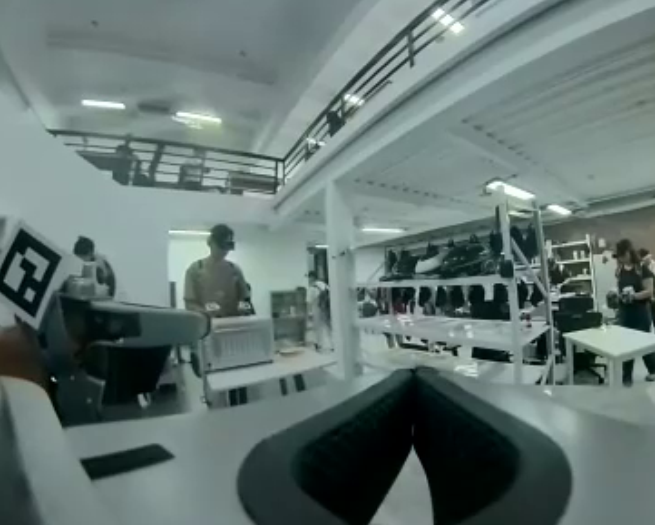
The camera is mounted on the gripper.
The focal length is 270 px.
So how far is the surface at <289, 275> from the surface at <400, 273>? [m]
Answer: 4.81m
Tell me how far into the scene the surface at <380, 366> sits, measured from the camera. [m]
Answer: 2.65m
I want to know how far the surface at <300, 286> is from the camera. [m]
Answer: 7.00m
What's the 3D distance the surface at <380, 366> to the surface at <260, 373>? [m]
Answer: 1.45m
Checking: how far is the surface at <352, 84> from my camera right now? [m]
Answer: 3.10m
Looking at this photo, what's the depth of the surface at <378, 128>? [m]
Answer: 2.35m
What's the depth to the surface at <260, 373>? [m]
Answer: 1.58m
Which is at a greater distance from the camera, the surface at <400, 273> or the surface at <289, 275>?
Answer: the surface at <289, 275>
